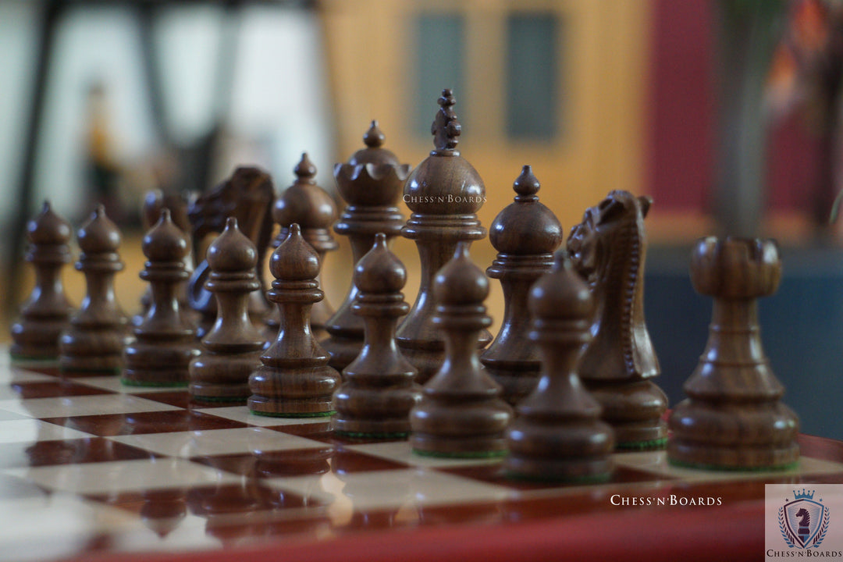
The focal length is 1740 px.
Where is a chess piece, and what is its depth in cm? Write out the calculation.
Position in the image: (438, 233)
Endpoints: (422, 382), (453, 94)
Size in the image = √((453 − 422)² + (382 − 94)²) = 290 px
Actual size ≈ 9.3 cm
Depth = focal length × actual size ÷ size in the image = 1740 × 9.3 ÷ 290 = 55.8 cm
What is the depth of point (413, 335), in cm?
56.0
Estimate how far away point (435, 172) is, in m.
0.553
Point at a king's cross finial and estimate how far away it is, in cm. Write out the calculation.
Position in the image: (446, 125)
Endpoints: (444, 154), (446, 88)
Size in the image = √((446 − 444)² + (154 − 88)²) = 66 px
Actual size ≈ 2.1 cm
Depth = focal length × actual size ÷ size in the image = 1740 × 2.1 ÷ 66 = 55.4 cm
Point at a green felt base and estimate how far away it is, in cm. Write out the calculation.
Position in the image: (730, 467)
Endpoints: (667, 464), (798, 467)
Size in the image = √((798 − 667)² + (467 − 464)²) = 131 px
Actual size ≈ 3.5 cm
Depth = focal length × actual size ÷ size in the image = 1740 × 3.5 ÷ 131 = 46.5 cm
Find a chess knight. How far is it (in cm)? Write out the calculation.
Position in the image: (620, 320)
Endpoints: (608, 197), (633, 446)
Size in the image = √((633 − 608)² + (446 − 197)²) = 250 px
Actual size ≈ 7.2 cm
Depth = focal length × actual size ÷ size in the image = 1740 × 7.2 ÷ 250 = 50.1 cm
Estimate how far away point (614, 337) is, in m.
0.504
